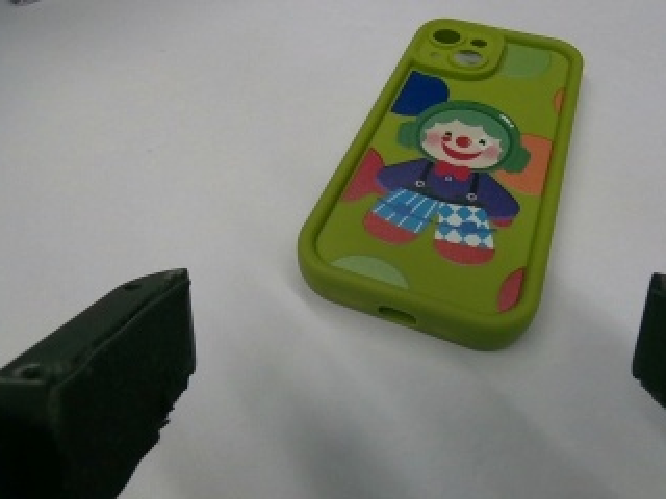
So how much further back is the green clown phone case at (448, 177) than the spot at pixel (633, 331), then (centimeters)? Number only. 2.8
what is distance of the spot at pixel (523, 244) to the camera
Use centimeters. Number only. 13.6
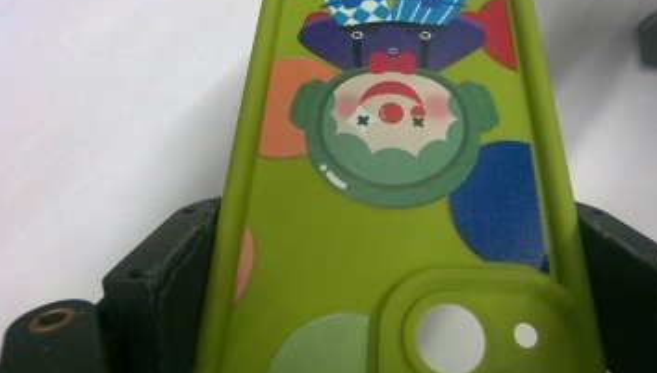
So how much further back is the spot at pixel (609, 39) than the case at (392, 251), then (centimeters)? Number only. 13.5
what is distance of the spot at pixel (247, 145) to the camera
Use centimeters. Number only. 8.5
